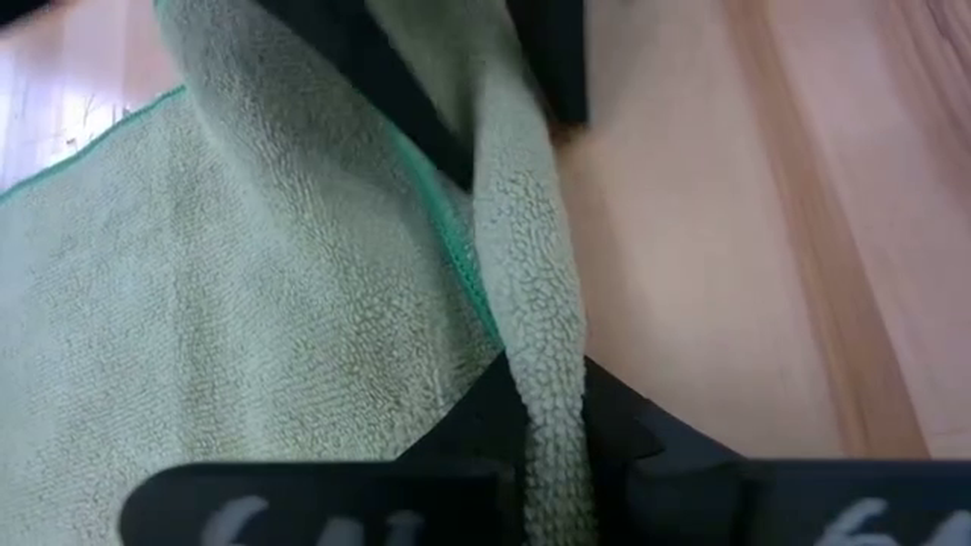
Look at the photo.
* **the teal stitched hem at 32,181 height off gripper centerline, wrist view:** Up by 1.0 in.
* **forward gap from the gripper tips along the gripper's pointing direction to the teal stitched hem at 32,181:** 3.7 in.
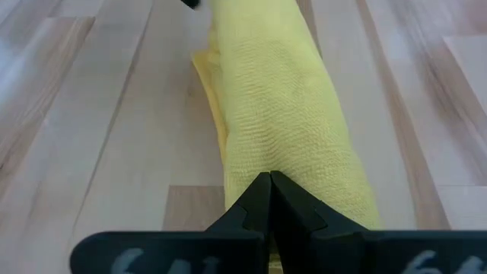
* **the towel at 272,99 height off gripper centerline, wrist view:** Up by 1.4 in.
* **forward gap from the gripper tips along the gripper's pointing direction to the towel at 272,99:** 0.5 in.
